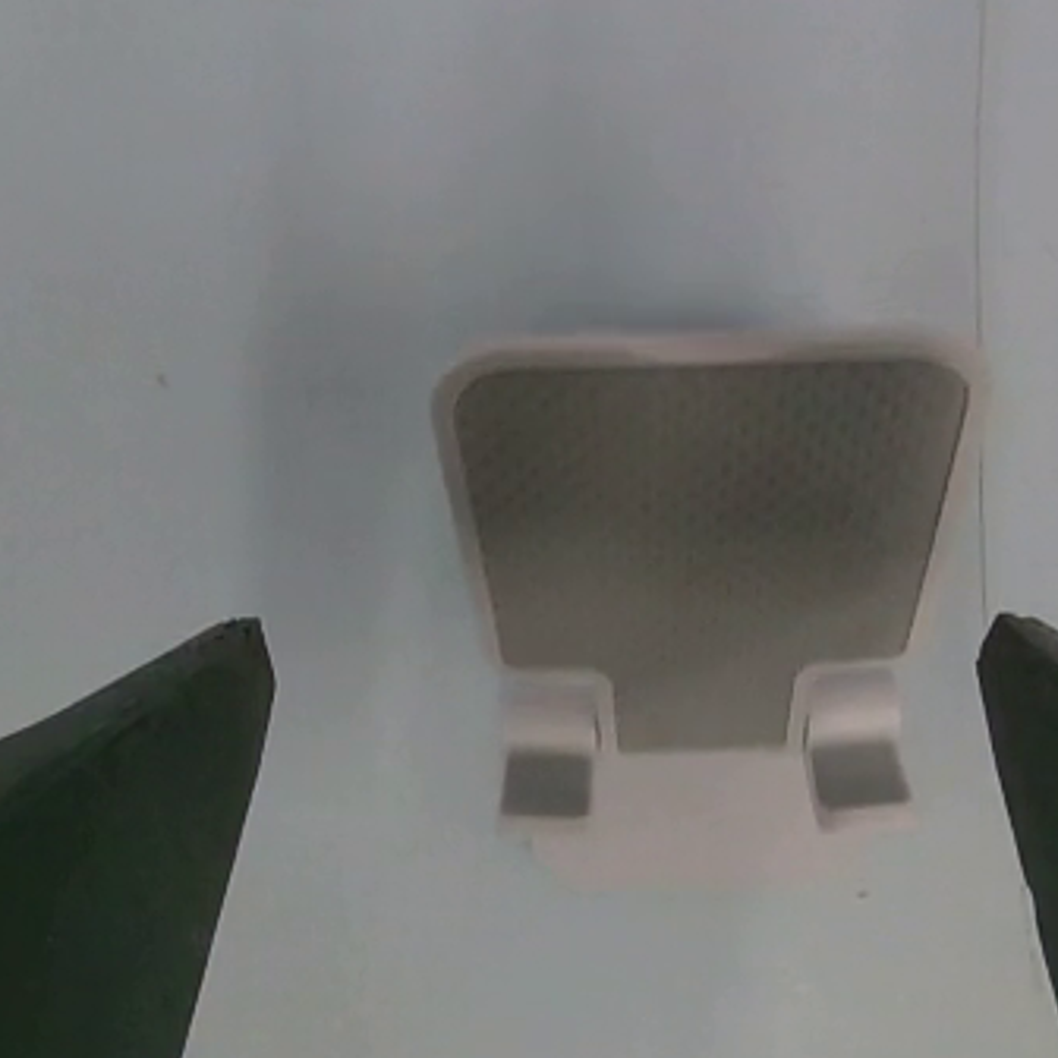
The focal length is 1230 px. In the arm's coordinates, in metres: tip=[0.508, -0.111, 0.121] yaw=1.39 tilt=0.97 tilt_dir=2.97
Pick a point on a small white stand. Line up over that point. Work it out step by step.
Small white stand: at (706, 546)
Going straight down, the gripper lands at: (625, 614)
Error right in the picture ≈ 0.012 m
Error up in the picture ≈ 0.009 m
Picture right, in the arm's axes = (cos(yaw), sin(yaw)) = (cos(1.39), sin(1.39)) = (0.180, 0.984)
Picture up, in the arm's axes = (-sin(yaw), cos(yaw)) = (-0.984, 0.180)
Move = error right * picture right + error up * picture up = 0.012 * (0.180, 0.984) + 0.009 * (-0.984, 0.180) = (-0.007, 0.013) m
Target = tip + move = (0.508, -0.111) + (-0.007, 0.013) = (0.501, -0.098) m
Length of the move = sqrt((-0.007)^2 + 0.013^2) = 0.015 m
Lined up before the move (within 0.02 m)? 0.015 < 0.02, so yes
